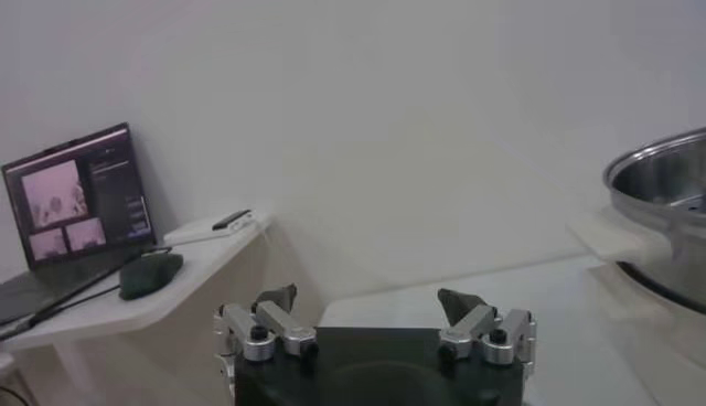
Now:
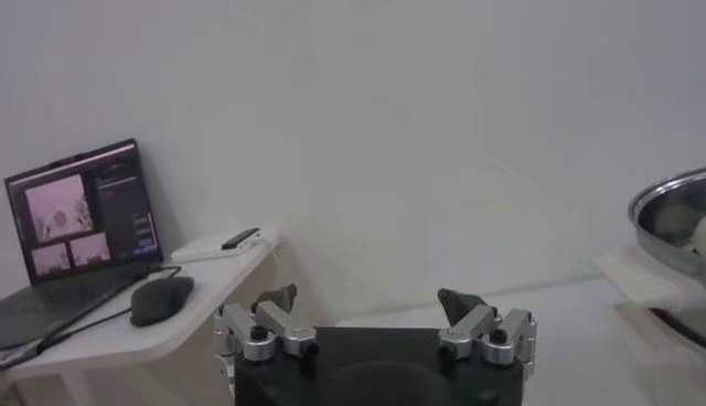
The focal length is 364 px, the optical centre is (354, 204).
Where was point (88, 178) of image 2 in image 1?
[82, 163]
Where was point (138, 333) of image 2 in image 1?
[125, 306]
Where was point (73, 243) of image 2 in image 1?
[69, 228]
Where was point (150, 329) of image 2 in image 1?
[137, 301]
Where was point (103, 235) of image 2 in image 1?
[97, 220]
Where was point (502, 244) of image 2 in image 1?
[490, 221]
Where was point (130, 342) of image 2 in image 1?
[118, 313]
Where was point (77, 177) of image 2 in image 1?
[72, 162]
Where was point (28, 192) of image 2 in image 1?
[24, 179]
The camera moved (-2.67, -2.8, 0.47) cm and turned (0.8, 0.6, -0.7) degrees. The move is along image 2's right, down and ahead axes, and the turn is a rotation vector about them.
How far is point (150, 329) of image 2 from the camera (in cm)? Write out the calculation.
Same point in image 1: (137, 301)
Lens distortion: small
With the camera's turn undone = (137, 301) rotated by (-0.8, -0.6, 0.7) degrees = (130, 304)
Disparity in y = 304 - 329 = -25 px
Pixels from centre = 304 - 204 = 100 px
Depth = (focal length * move down - pixels from centre * move ahead) / disparity = (364 * (-2.8) - 100 * 0.47) / (-25) = (-1019.2 - 47) / (-25) = -1066.2 / (-25) = 42.6 cm
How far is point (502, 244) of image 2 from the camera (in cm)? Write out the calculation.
Same point in image 1: (490, 221)
Lens distortion: small
With the camera's turn undone = (490, 221) rotated by (-0.8, -0.6, 0.7) degrees = (486, 228)
Disparity in x = 486 - 502 = -16 px
Pixels from centre = 486 - 354 = 132 px
Depth = (focal length * move right - pixels from centre * move ahead) / disparity = (364 * (-2.67) - 132 * 0.47) / (-16) = (-971.88 - 62.04) / (-16) = -1033.92 / (-16) = 64.6 cm
